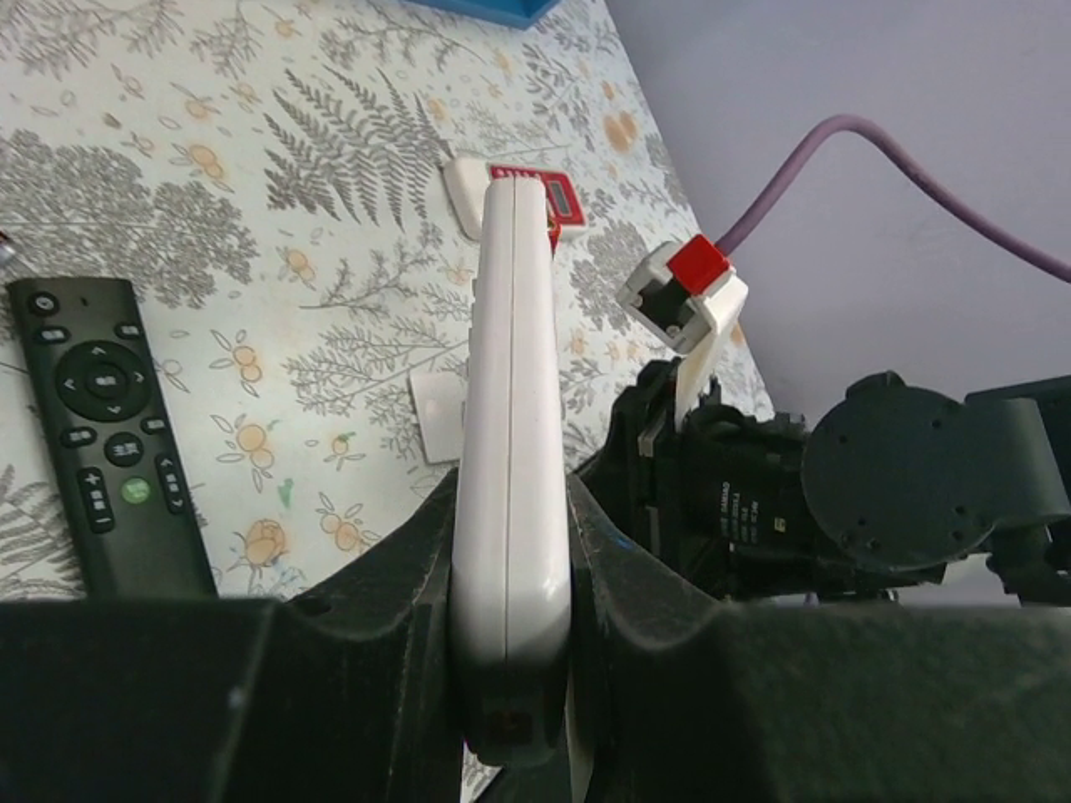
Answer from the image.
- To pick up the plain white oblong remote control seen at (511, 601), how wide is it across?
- 0.016 m.
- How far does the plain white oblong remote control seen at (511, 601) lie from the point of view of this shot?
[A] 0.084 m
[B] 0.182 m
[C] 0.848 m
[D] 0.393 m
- [A] 0.084 m
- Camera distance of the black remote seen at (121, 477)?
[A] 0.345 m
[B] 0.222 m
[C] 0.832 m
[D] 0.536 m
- [B] 0.222 m
